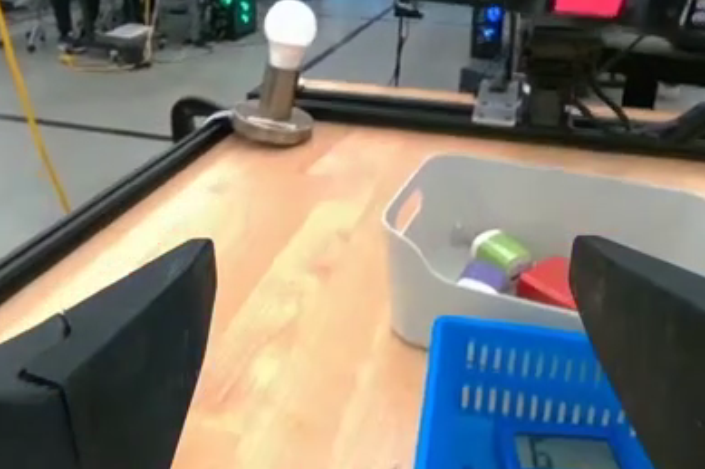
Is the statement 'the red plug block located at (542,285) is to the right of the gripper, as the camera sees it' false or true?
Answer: true
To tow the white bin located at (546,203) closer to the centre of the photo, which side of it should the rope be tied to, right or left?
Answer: left
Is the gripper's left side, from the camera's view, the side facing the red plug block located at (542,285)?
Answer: no
